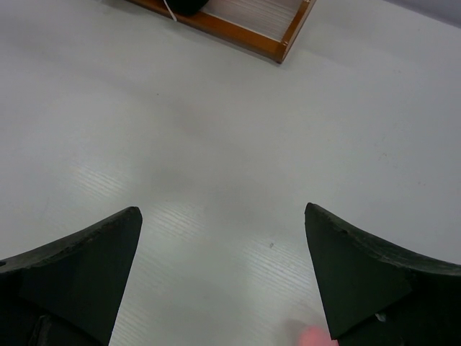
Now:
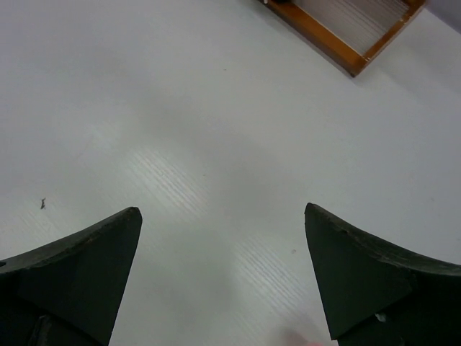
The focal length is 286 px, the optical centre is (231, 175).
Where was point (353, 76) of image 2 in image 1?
[279, 62]
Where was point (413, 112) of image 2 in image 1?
[343, 79]
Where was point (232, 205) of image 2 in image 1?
[201, 220]
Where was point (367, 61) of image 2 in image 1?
[286, 45]
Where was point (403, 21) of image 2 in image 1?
[307, 1]
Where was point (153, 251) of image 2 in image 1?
[139, 288]
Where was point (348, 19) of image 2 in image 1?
[259, 11]
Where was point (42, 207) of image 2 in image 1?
hidden
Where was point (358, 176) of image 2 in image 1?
[310, 154]
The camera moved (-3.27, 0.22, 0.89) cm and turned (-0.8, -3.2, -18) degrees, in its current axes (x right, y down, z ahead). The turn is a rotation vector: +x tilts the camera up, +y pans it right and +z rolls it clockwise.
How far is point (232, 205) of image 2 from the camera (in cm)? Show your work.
Match in image 1: (201, 220)
Lens distortion: small
Without the rotation = (201, 220) rotated by (0.8, 3.2, 18) degrees = (205, 207)
Shift in x = 205 - 232 = -27 px
Pixels from centre = 205 - 231 = -26 px
Depth = (focal length × move right - pixels from centre × move ahead) / shift = (286 × (-3.27) - (-26) × 0.89) / (-27) = (-935.22 - (-23.14)) / (-27) = -912.08 / (-27) = 33.8 cm
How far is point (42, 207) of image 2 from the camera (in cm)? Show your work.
Match in image 1: hidden, so can't triangulate
Depth ≈ 32.0 cm
